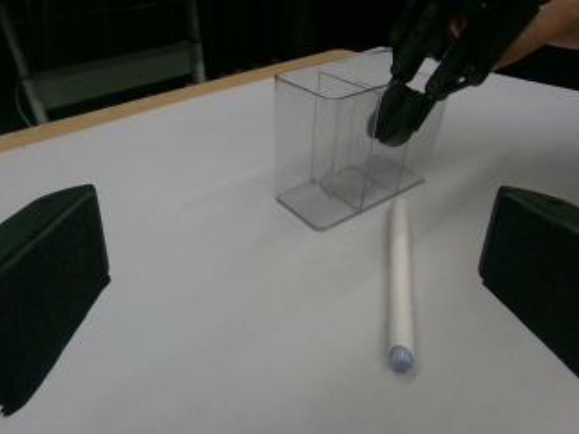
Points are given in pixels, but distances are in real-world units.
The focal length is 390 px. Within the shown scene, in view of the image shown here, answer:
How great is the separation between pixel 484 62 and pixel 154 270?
0.807 ft

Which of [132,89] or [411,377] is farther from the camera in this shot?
[132,89]

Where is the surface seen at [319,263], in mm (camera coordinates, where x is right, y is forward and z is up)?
(20, 272, -32)

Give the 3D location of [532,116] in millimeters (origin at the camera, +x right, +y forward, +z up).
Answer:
(283, 476, 118)

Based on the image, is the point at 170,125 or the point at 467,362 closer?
the point at 467,362

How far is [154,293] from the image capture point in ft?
0.81

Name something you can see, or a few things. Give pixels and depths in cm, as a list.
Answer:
- pen (398, 272): 25.1 cm
- container (333, 154): 25.1 cm

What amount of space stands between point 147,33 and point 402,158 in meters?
2.09

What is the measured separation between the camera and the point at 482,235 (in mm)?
297

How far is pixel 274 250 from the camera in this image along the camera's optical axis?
11.13 inches

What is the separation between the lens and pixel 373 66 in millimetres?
329

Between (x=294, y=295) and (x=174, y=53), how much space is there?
1.88m

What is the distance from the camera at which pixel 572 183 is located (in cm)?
35.6

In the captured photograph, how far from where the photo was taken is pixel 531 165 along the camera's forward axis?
0.38 meters

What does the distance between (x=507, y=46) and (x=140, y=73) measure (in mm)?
1834

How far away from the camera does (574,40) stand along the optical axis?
0.910 ft

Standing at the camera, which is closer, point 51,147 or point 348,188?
point 348,188

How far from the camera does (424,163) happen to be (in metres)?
0.34
